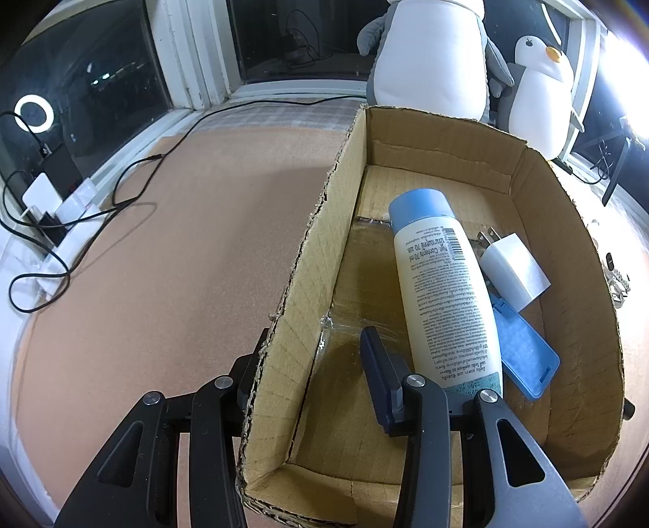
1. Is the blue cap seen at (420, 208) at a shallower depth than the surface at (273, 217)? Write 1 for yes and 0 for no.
1
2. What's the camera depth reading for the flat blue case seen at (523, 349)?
About 4.1 inches.
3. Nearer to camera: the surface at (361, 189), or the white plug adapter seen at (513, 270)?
The white plug adapter seen at (513, 270).
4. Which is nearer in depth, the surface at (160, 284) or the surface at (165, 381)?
The surface at (165, 381).
